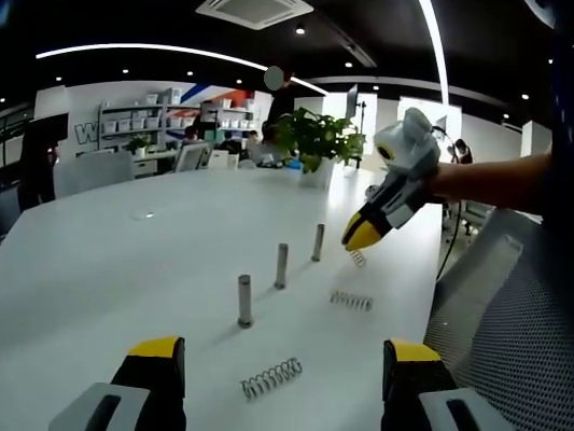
Input: Which of the potted plant seen at (316, 142) or the spot at pixel (296, 200) is the shorter distance from the camera?
Output: the spot at pixel (296, 200)
Input: Judging from the image, how far is the potted plant seen at (316, 142) from the spot at pixel (137, 356), in cm?
Output: 86.0 centimetres
Input: What's the distance to the spot at pixel (137, 356) from the camera position, in cm?
Output: 6.5 centimetres
Input: whats closer to the camera the spot at pixel (361, 303) or the spot at pixel (268, 417)
Output: the spot at pixel (268, 417)
Input: Now determine: the spot at pixel (221, 87) or the spot at pixel (192, 228), which is farther from the camera?
Output: the spot at pixel (221, 87)
Input: Range to the spot at pixel (225, 124), in cm?
Output: 561.2 centimetres
Input: Please compute the straight-line distance between the spot at pixel (192, 228) and the spot at pixel (361, 303). Measure in cm.
Output: 35.1 centimetres
Input: Next, the distance between the spot at pixel (221, 87) and the spot at pixel (296, 200). Measure in cm.
Output: 599.6 centimetres
